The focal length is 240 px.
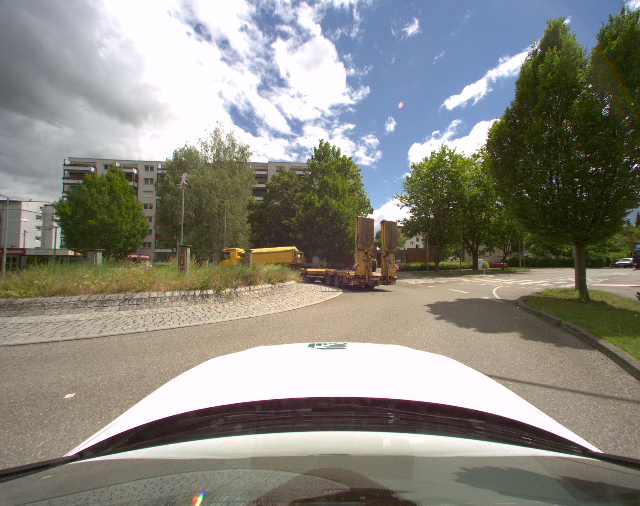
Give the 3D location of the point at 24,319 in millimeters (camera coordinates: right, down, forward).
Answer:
(-6777, 1512, 5412)

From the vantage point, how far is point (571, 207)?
7.42 m

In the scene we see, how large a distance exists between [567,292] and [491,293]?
2681mm

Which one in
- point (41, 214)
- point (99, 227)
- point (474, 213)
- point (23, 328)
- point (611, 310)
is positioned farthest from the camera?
point (41, 214)

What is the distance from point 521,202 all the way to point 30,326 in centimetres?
1450

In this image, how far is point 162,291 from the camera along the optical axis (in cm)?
672

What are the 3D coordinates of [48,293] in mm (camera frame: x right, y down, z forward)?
(-7371, 1095, 6402)

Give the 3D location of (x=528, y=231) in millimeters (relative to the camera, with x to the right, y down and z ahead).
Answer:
(7853, -749, 9217)

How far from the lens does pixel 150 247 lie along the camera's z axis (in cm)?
5127

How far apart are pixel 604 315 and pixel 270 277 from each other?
32.3ft

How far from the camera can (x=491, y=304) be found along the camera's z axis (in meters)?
8.26

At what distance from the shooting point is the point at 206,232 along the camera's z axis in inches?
1146

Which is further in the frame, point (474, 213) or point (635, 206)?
point (474, 213)

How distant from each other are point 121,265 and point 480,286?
56.2ft

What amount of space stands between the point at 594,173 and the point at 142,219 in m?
31.1

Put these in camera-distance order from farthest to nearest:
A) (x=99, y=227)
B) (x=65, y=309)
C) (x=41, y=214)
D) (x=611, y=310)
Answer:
(x=41, y=214) > (x=99, y=227) > (x=611, y=310) > (x=65, y=309)

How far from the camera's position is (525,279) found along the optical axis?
19933mm

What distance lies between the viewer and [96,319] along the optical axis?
521 cm

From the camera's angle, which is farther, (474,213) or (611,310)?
(474,213)

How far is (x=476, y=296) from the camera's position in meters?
10.5

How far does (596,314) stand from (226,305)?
9.69m

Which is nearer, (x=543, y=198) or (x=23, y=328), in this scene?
(x=23, y=328)

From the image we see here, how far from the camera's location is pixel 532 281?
17.6 metres
